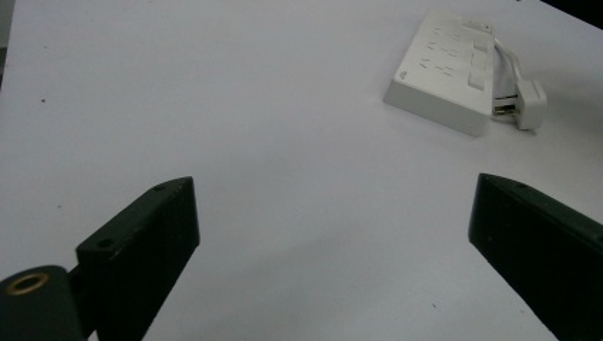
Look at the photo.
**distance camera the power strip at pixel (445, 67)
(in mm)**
290 mm

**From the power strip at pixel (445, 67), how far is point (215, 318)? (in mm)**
284 mm

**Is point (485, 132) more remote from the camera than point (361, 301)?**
yep

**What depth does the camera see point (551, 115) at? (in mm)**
305 mm

